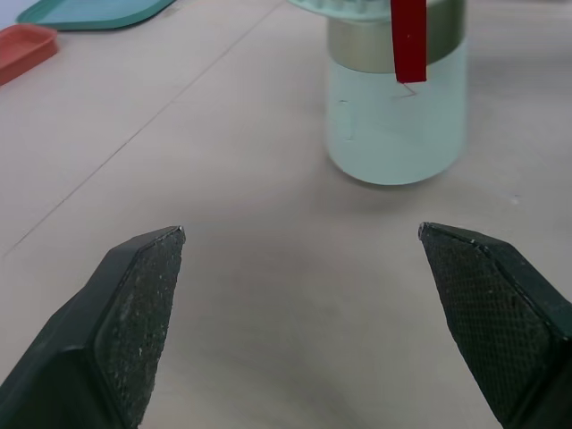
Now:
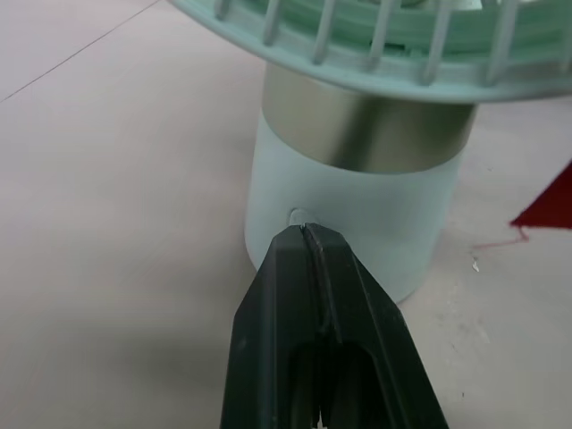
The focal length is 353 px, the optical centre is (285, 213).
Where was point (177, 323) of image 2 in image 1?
[310, 218]
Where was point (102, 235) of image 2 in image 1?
[265, 170]
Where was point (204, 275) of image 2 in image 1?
[326, 195]
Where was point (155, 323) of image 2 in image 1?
[298, 218]
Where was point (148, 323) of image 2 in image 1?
[294, 217]
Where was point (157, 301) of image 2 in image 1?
[299, 207]
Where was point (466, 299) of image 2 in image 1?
[506, 221]
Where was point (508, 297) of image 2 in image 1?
[542, 222]
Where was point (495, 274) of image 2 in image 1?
[536, 207]
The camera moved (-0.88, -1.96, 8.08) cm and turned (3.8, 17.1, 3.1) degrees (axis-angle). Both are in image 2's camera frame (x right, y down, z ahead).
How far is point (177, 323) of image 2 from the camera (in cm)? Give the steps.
In image 1: (310, 218)
Lens distortion: small
Without the rotation = (310, 218) rotated by (-3.8, -17.1, -3.1) degrees = (204, 244)
Parallax in y = 244 - 323 = -79 px
Pixels from centre = 244 - 213 = 31 px
Depth = (focal length × move down - pixels from centre × move ahead) / parallax = (353 × (-1.96) - 31 × 8.08) / (-79) = (-691.88 - 250.48) / (-79) = -942.36 / (-79) = 11.9 cm
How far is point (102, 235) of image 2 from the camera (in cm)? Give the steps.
In image 1: (265, 170)
Lens distortion: small
Without the rotation = (265, 170) rotated by (-3.8, -17.1, -3.1) degrees = (153, 196)
Parallax in x = 153 - 102 = 51 px
Pixels from centre = 153 - 285 = -132 px
Depth = (focal length × move right - pixels from centre × move ahead) / parallax = (353 × (-0.88) - (-132) × 8.08) / 51 = (-310.64 - (-1066.56)) / 51 = 755.92 / 51 = 14.8 cm
